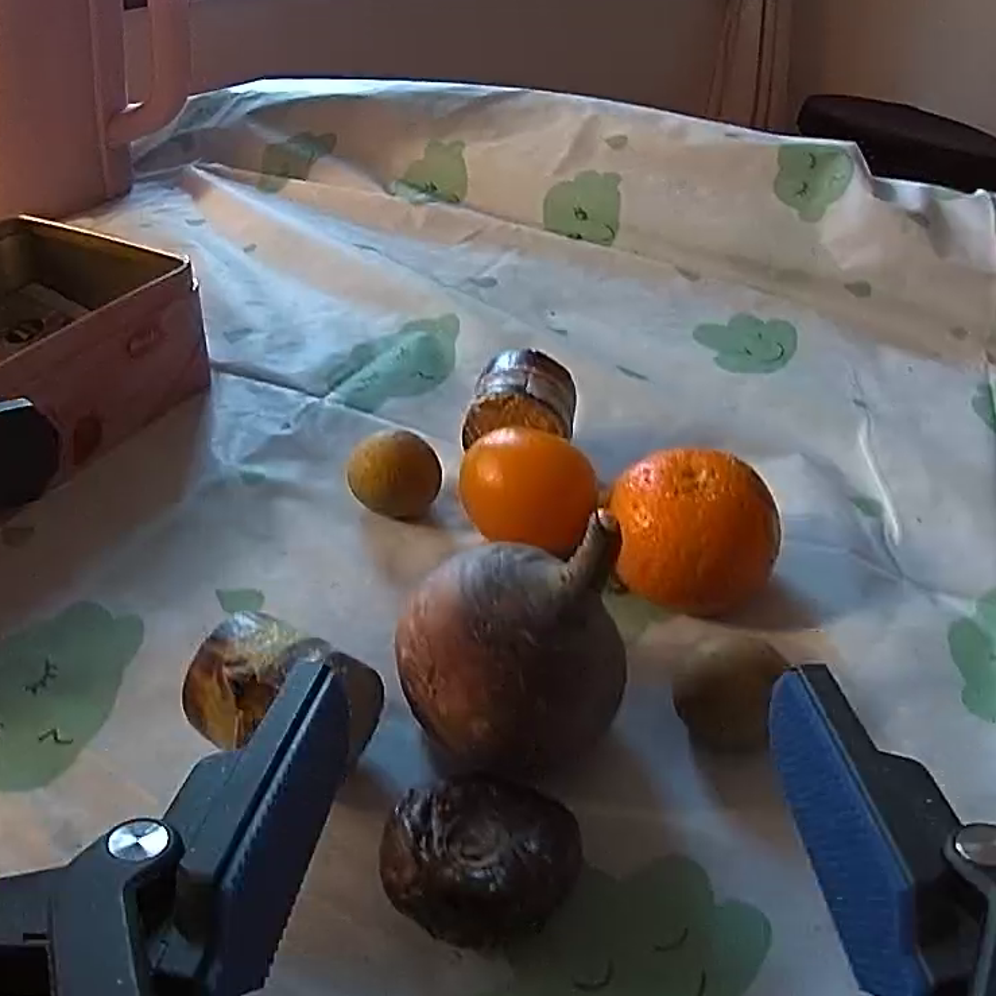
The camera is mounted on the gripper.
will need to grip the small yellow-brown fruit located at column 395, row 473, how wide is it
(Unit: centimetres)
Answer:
About 2.8 cm.
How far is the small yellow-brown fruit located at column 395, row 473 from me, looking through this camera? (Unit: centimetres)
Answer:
About 23.3 cm.
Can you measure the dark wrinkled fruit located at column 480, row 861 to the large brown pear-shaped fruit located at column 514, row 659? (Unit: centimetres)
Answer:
About 3.8 cm.
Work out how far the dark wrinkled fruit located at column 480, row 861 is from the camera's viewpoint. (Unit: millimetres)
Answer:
About 132 mm.
